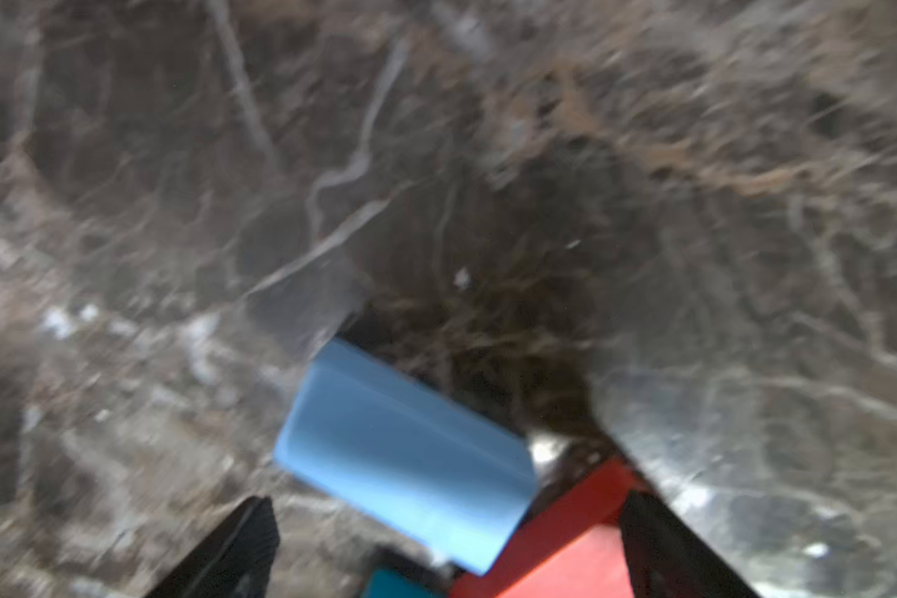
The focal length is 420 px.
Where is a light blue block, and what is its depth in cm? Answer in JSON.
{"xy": [375, 439], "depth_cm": 9.7}
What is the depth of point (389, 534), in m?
0.123
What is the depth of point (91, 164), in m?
0.108
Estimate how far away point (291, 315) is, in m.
0.111
